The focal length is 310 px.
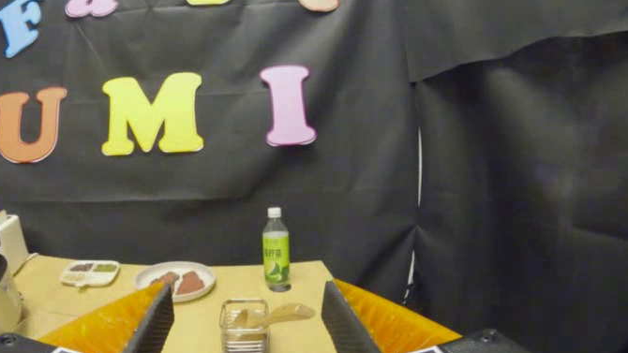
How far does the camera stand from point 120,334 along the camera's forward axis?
80 millimetres

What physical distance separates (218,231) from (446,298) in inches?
33.53

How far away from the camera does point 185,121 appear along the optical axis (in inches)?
35.51

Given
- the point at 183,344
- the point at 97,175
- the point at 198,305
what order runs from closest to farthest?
1. the point at 183,344
2. the point at 198,305
3. the point at 97,175

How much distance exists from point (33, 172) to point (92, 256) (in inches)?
15.77

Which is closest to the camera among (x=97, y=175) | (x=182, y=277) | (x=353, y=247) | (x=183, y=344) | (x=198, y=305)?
(x=183, y=344)

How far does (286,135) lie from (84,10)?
93.6 centimetres

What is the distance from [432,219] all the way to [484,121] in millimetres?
431

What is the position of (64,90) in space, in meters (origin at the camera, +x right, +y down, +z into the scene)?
(-0.838, -0.347, 0.733)

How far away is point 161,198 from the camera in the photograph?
34.98 inches

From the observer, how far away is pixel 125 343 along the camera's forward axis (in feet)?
0.247

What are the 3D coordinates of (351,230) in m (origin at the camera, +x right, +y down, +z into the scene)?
(0.138, 0.213, 1.041)

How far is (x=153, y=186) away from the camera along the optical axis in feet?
2.889

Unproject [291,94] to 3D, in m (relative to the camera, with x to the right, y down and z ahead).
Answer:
(-0.065, -0.308, 0.966)

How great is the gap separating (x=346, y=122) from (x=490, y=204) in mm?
564

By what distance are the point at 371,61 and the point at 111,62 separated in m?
0.925

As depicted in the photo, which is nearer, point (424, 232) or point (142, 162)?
point (142, 162)

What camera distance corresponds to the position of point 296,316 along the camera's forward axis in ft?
1.188

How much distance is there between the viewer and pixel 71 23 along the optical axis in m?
0.693

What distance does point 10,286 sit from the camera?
28.9cm

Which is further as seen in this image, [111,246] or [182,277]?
[111,246]

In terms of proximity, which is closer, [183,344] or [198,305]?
[183,344]

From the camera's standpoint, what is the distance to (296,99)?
38.15 inches
